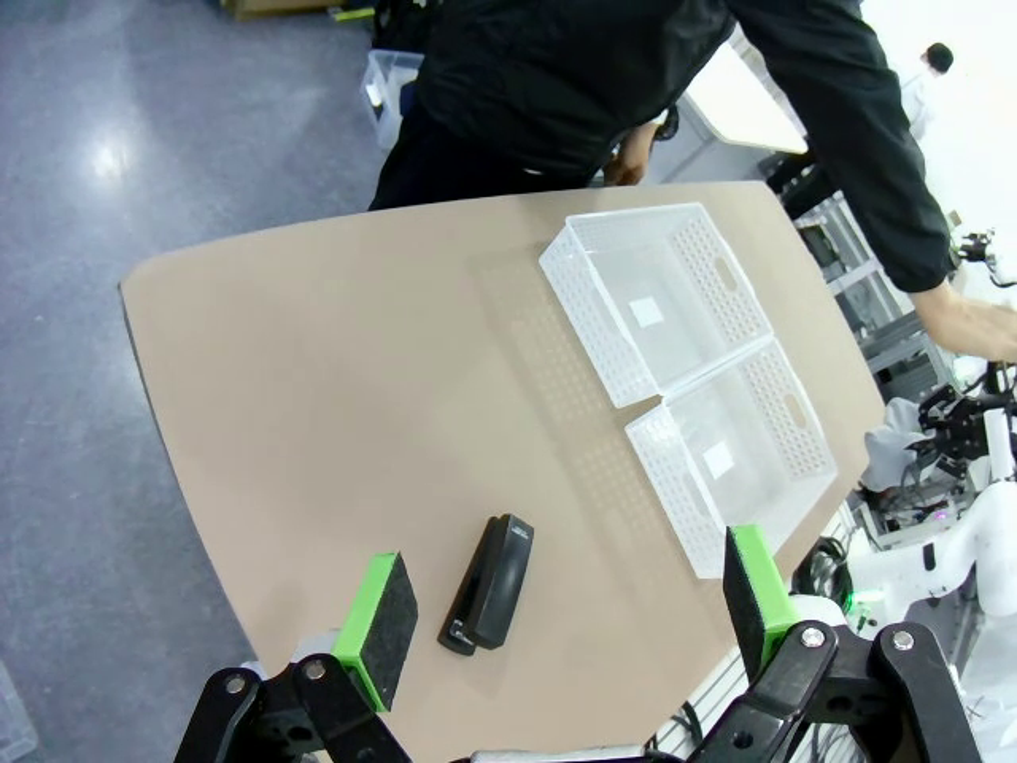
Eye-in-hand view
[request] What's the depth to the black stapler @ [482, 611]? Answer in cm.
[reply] 40.7
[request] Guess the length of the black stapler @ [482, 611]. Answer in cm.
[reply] 12.0
